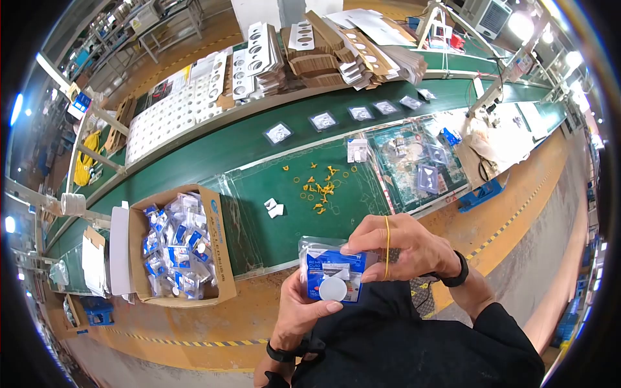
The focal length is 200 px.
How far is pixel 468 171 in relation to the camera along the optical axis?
0.71m

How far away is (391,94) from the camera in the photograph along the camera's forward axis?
0.82 meters

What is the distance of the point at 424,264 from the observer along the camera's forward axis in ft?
0.67

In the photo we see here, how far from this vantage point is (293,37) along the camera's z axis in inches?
25.28

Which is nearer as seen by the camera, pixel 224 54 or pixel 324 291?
pixel 324 291

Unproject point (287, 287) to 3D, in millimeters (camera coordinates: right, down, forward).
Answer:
(-31, 138, 259)

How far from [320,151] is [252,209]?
33.7cm

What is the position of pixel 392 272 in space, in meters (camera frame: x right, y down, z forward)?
(0.097, 0.094, 0.200)

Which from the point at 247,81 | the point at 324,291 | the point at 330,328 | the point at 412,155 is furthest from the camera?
the point at 247,81

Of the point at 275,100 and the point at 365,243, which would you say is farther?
the point at 275,100

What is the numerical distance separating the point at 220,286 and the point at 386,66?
3.251 ft

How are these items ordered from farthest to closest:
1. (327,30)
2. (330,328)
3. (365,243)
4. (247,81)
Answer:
(247,81)
(327,30)
(330,328)
(365,243)

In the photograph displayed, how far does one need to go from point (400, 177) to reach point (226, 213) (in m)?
0.68

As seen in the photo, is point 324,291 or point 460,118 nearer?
point 324,291

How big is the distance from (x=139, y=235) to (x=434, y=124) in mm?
1408

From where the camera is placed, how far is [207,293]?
0.57 metres

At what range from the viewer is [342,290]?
0.748 ft

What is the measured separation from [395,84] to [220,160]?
89.0 cm

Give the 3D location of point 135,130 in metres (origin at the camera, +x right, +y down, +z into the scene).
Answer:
(-1.054, -0.369, 0.818)

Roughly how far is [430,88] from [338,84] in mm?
555

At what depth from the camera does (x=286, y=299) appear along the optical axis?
25.5cm

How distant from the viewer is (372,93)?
820mm

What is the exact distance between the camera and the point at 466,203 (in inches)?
51.89
